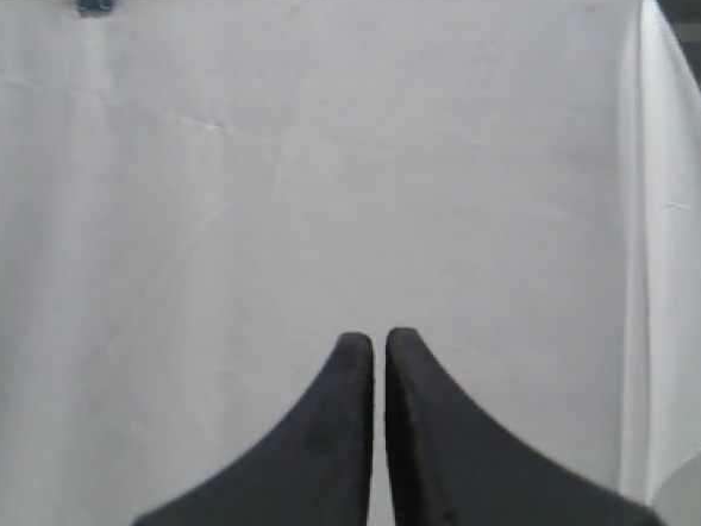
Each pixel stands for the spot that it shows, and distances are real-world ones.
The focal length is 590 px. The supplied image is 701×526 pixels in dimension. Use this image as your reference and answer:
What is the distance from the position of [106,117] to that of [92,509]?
514 mm

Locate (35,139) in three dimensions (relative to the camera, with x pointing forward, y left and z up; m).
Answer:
(0.830, 0.444, 0.174)

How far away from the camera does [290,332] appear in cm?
75.5

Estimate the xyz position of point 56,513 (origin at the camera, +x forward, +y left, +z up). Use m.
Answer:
(0.721, 0.349, -0.297)

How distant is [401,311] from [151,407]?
0.333 metres

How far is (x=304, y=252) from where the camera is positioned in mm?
775

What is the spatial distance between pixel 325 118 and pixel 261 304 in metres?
0.271

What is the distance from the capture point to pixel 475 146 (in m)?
0.786

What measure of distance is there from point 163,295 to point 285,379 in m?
0.193

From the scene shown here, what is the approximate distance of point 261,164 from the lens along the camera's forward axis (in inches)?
31.64

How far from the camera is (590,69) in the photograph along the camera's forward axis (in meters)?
0.786

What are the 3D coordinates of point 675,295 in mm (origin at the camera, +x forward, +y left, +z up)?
(666, -366, -36)

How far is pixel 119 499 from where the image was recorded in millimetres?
723

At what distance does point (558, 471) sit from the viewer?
0.218 ft

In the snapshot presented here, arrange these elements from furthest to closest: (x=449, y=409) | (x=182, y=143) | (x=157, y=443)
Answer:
(x=182, y=143) → (x=157, y=443) → (x=449, y=409)

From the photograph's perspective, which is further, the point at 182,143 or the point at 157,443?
the point at 182,143

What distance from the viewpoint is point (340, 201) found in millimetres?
785

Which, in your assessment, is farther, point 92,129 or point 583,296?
point 92,129

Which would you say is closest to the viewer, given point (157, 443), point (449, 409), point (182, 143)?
point (449, 409)

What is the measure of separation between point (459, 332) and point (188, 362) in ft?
1.131

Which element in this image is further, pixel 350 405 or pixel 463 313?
pixel 463 313

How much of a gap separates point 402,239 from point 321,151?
167 mm

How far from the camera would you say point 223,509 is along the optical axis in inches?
2.27
